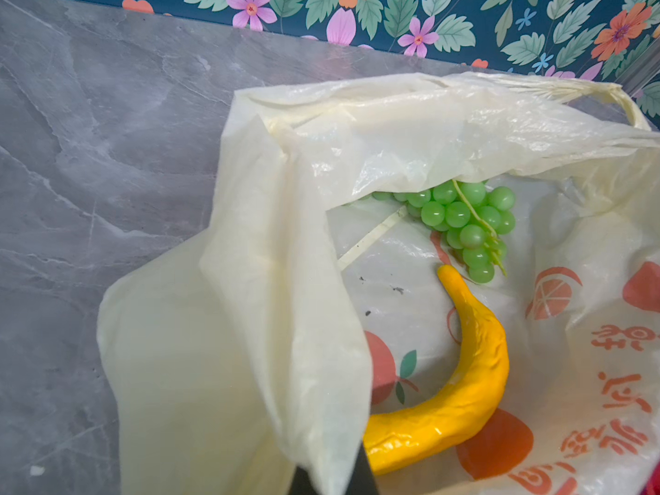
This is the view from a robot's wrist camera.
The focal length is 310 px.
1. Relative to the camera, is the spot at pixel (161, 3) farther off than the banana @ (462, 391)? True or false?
True.
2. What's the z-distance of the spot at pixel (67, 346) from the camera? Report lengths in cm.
Roughly 17.8 cm.
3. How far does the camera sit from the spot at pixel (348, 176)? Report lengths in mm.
Roughly 187 mm.
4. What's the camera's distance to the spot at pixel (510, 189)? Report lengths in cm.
Roughly 24.0 cm.
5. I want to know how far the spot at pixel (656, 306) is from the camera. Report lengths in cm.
Roughly 18.0 cm.
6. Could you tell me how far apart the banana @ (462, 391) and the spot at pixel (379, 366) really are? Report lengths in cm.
Roughly 5.2 cm.
